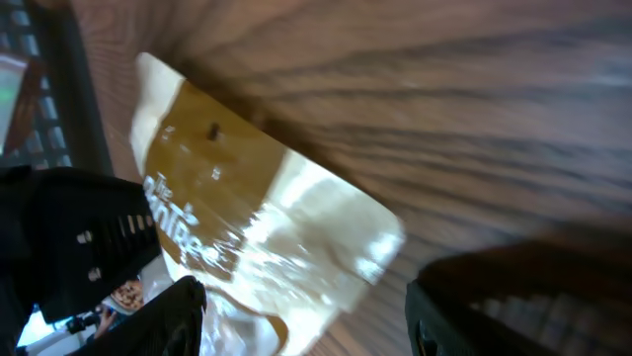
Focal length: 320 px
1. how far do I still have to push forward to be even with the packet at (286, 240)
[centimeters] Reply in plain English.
The forward distance from the fingertips along the tool axis to the packet at (286, 240) is 2.4 cm.
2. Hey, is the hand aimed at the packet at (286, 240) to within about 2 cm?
yep
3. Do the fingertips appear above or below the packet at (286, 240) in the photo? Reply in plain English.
The fingertips appear below the packet at (286, 240) in the photo.
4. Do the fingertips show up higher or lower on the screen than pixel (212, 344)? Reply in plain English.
The fingertips are higher in the image.
